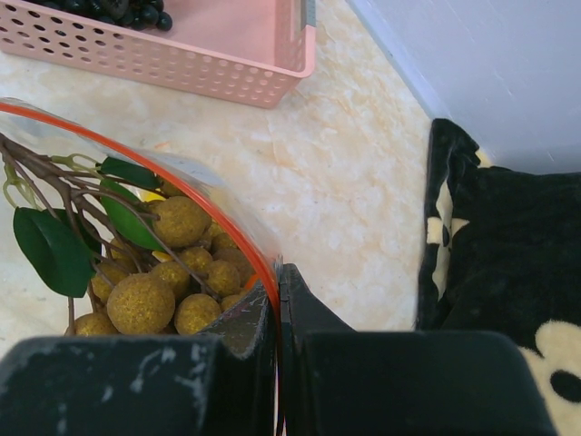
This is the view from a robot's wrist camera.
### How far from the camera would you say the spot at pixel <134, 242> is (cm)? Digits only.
16.8

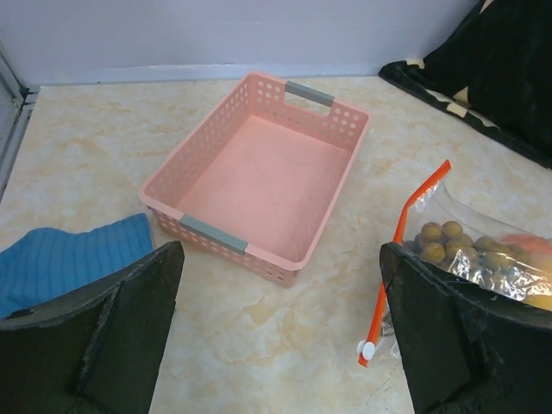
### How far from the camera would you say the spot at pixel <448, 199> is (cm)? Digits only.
40.5

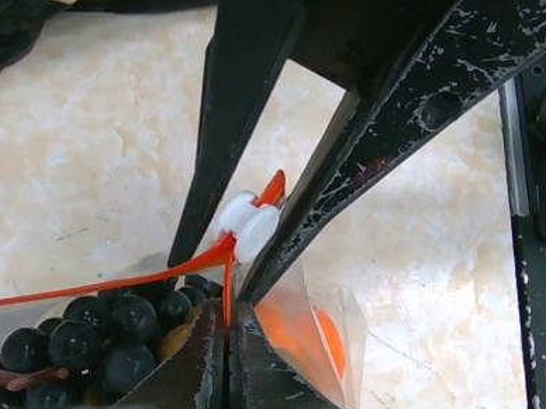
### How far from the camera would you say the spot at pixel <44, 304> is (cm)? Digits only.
37.4

